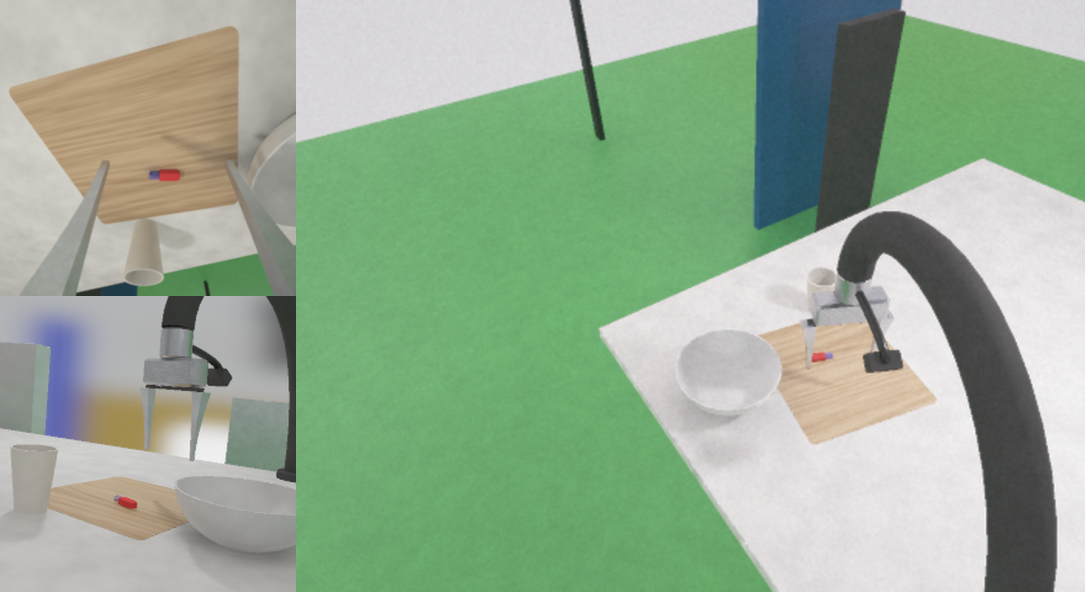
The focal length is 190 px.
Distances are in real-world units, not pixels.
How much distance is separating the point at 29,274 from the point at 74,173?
420mm

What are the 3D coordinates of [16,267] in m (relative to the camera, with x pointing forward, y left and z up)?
(0.488, 0.331, -0.301)

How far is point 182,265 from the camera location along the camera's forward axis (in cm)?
46.8

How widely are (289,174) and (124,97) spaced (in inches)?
10.49

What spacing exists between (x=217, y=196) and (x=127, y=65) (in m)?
0.25

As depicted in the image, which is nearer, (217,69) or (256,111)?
(217,69)

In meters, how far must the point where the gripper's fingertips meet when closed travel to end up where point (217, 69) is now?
0.12

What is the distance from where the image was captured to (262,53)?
0.606ft

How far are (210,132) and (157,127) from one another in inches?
2.78

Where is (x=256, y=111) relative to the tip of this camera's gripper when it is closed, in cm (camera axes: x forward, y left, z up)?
(5.1, -11.6, 5.8)

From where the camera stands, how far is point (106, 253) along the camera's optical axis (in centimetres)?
43.9

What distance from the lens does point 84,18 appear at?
0.577 feet

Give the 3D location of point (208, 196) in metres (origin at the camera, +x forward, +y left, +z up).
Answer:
(0.313, -0.105, -0.084)

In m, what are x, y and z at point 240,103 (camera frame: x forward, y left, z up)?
(0.216, -0.111, 0.053)

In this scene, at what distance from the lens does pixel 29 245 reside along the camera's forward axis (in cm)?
42.3

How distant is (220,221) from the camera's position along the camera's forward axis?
0.35m

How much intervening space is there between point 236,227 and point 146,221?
0.18 meters

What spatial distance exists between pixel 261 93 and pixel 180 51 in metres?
0.11

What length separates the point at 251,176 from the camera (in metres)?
0.20

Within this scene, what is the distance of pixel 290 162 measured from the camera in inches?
10.18

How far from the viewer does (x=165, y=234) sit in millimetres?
385
